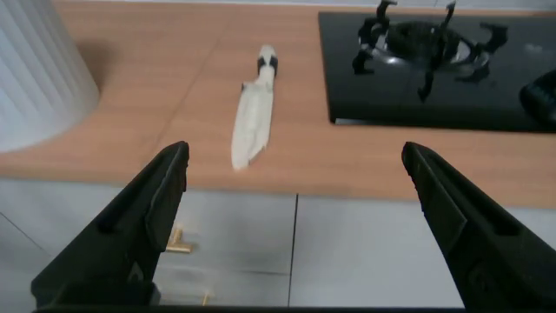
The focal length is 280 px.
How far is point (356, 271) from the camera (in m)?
0.468
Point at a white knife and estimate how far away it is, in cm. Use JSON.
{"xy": [252, 129], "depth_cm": 32.0}
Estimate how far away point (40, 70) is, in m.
0.292
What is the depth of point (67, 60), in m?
0.319
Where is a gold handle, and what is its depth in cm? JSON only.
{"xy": [178, 247], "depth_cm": 37.5}
